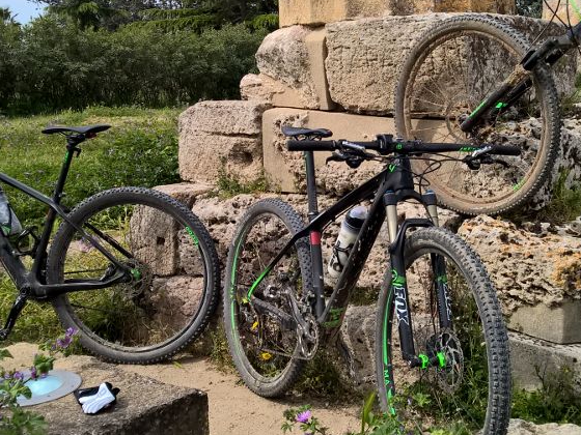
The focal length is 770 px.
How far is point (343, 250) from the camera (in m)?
2.891
